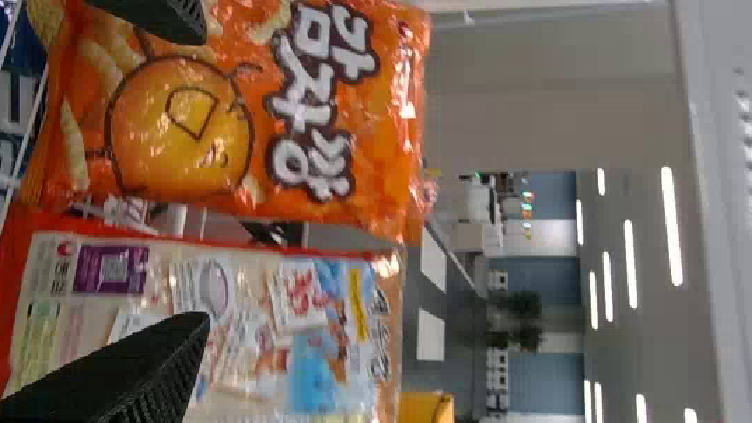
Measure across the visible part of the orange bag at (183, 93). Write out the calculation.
Actual size ≈ 20.9 cm
Opposite edges: (49, 81), (422, 116)
Apparent size = √((422 − 49)² + (116 − 81)²) = 375 px
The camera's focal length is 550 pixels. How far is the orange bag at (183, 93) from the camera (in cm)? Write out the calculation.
Depth = focal length × actual size ÷ apparent size = 550 × 20.9 ÷ 375 = 30.7 cm
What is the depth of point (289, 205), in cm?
31.8
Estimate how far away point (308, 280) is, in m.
0.304
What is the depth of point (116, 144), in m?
0.275
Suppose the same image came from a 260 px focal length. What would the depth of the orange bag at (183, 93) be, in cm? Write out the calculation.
Depth = focal length × actual size ÷ apparent size = 260 × 20.9 ÷ 375 = 14.5 cm
